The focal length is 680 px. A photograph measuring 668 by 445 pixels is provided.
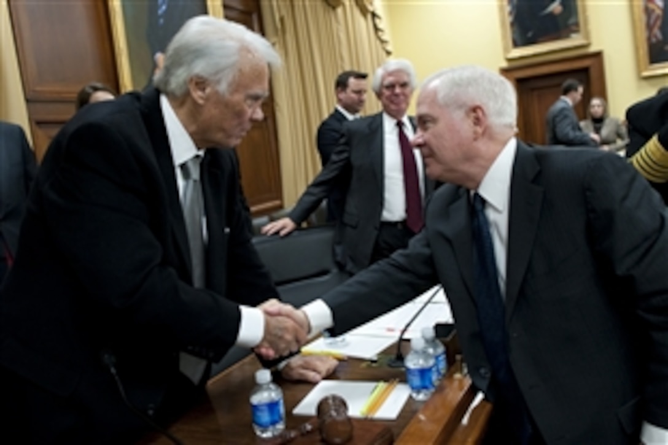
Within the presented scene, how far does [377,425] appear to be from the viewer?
1377 millimetres

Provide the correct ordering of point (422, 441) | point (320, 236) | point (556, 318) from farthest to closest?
point (320, 236) → point (556, 318) → point (422, 441)

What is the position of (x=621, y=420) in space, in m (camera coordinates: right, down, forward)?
(0.66, 0.45, 1.55)

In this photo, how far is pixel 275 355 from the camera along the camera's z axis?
1.75 m

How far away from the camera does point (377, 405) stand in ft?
5.01

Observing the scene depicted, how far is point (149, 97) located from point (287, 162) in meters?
5.40

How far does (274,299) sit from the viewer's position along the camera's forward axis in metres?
1.96

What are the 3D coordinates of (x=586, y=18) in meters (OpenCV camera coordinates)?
(3.49, -2.82, 9.32)

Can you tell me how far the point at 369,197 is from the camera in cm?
348

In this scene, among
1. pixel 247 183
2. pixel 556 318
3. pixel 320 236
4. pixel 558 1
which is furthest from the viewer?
pixel 558 1

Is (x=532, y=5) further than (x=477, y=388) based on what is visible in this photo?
Yes

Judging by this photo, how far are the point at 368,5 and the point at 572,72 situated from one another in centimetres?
319

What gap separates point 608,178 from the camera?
149cm

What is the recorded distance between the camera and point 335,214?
3.98 metres

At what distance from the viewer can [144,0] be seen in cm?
502

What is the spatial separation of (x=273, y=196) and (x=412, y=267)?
16.7 feet

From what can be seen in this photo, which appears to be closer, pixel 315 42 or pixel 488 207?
pixel 488 207

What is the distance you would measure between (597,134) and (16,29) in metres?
7.09

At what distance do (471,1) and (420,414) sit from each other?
30.7 ft

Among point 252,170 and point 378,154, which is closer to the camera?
point 378,154

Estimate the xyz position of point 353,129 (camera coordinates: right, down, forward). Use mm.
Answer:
(104, -502, 3635)

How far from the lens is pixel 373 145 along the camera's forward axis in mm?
3535

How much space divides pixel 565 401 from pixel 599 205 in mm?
461
